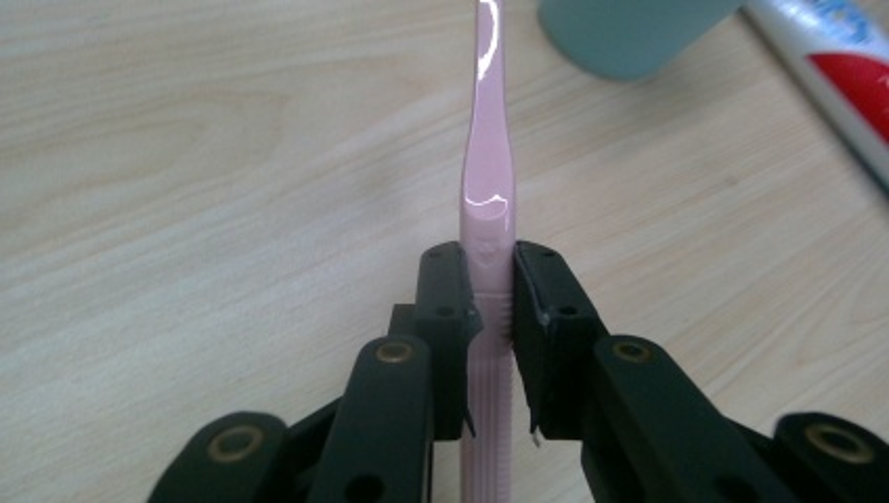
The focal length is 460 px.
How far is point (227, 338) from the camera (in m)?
0.139
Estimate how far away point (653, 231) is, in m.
0.189
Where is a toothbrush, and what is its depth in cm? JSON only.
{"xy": [485, 156], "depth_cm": 9.7}
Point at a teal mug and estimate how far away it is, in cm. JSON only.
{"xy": [630, 32], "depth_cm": 17.7}
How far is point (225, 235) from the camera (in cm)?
14.7
